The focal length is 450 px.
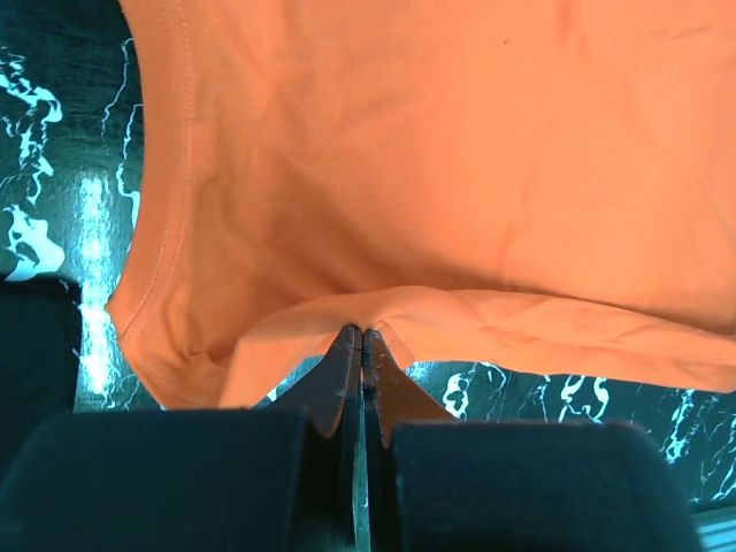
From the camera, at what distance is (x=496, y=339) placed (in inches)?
14.35

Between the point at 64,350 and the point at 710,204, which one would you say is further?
the point at 710,204

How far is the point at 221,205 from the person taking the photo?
0.27 m

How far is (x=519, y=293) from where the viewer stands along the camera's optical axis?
366 mm

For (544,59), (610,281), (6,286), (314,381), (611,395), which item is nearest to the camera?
(314,381)

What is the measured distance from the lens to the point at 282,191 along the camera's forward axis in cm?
28.1

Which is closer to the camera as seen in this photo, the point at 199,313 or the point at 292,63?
the point at 292,63

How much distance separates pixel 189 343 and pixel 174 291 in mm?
38

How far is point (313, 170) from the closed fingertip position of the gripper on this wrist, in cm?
16.4

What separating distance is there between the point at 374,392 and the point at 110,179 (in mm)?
231

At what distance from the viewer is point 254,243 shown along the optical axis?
0.929 feet

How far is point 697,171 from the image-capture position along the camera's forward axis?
1.305 ft

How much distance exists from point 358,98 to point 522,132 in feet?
0.42

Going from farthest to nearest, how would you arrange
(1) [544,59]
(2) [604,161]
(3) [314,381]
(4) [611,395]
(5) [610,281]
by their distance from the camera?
(4) [611,395]
(5) [610,281]
(2) [604,161]
(1) [544,59]
(3) [314,381]

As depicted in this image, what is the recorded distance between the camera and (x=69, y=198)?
247 millimetres

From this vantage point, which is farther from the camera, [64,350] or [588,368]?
[588,368]

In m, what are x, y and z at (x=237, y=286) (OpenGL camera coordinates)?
(-0.084, -0.004, -0.285)

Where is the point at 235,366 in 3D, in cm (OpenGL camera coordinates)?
(-7.8, -5.0, -26.0)

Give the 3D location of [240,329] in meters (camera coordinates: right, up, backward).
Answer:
(-0.085, -0.032, -0.295)

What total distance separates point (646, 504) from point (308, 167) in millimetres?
272

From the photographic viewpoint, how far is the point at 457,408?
38.8 cm

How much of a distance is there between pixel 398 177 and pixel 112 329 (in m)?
0.21

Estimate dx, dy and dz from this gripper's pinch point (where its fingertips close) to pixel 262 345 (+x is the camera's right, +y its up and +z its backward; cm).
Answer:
(-6.0, -1.8, -10.8)

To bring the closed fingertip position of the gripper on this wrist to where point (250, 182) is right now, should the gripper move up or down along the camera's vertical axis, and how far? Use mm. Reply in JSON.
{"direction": "up", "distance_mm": 79}

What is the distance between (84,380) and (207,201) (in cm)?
13.8

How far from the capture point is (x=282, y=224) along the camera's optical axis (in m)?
0.29

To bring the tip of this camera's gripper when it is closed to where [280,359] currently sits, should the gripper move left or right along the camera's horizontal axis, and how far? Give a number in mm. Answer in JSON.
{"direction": "left", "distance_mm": 50}
